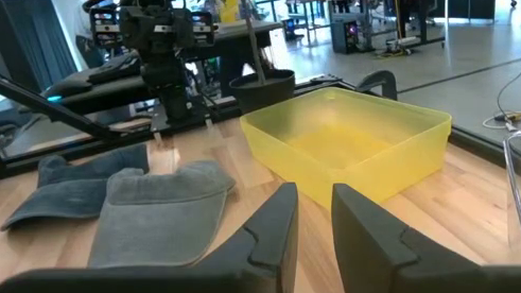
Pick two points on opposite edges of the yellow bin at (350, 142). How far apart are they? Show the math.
True size ≈ 27.0 cm
Opposite edges: (242, 128), (436, 171)
Size in the image = √((436 - 242)² + (171 - 128)²) = 199 px
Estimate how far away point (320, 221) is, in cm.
37.7
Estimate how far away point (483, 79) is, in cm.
313.9
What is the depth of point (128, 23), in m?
0.503
